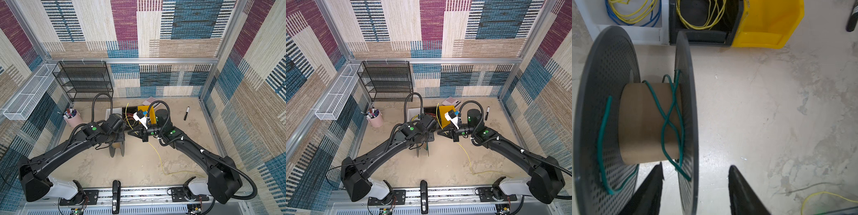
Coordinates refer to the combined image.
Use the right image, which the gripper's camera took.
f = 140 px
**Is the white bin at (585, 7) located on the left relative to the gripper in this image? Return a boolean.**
True

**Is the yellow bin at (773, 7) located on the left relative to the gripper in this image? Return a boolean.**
False

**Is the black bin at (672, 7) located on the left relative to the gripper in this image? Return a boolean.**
True

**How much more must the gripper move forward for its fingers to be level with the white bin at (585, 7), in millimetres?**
161 millimetres.

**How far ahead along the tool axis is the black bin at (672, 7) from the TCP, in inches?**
7.0 inches.

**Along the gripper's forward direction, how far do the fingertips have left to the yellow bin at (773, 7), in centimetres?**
29.6 centimetres.

